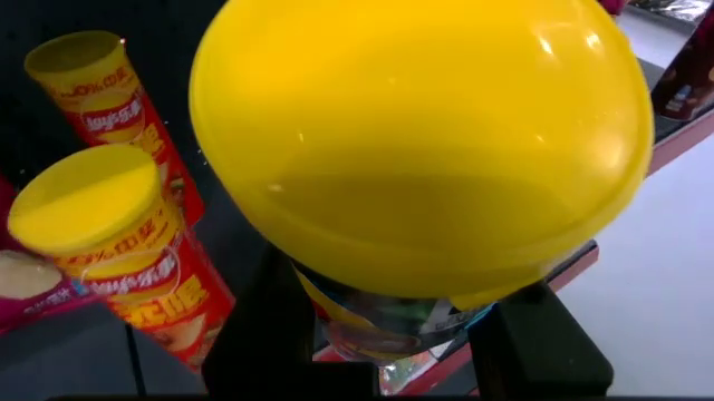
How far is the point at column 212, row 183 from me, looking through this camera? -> 473 mm
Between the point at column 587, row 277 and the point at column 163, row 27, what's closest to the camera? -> the point at column 163, row 27
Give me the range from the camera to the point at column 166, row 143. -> 367 mm
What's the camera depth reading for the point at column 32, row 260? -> 336 mm
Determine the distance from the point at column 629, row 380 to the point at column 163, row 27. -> 1600 mm
